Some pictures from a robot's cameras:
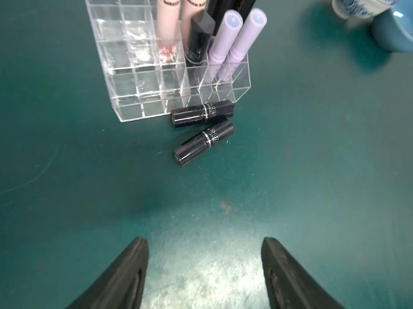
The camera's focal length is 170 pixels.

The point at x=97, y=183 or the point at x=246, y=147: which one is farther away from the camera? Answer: It's the point at x=246, y=147.
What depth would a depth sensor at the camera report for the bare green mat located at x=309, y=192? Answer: 234 millimeters or so.
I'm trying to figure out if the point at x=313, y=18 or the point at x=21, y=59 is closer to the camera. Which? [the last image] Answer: the point at x=21, y=59
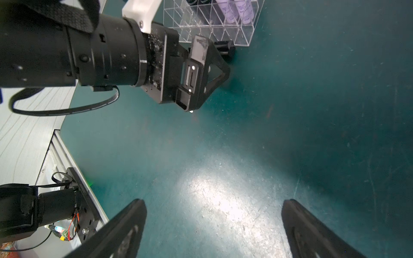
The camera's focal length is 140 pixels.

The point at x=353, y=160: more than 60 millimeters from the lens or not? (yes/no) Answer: yes
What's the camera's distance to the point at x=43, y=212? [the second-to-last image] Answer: The camera is 153 millimeters from the point at x=43, y=212.
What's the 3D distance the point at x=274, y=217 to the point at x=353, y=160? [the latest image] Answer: They're about 96 millimeters apart.
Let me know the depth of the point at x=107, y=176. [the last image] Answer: About 322 millimeters from the camera.
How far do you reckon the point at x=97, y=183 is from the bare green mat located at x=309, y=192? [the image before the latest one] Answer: approx 253 millimeters
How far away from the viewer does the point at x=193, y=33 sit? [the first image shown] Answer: 140 millimeters.
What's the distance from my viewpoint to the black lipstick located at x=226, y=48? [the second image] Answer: 208 millimeters or so.
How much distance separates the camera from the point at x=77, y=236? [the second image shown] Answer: 329 millimeters.
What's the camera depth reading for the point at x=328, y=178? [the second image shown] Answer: Approximately 146 millimeters.
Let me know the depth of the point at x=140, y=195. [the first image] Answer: 177 millimeters.
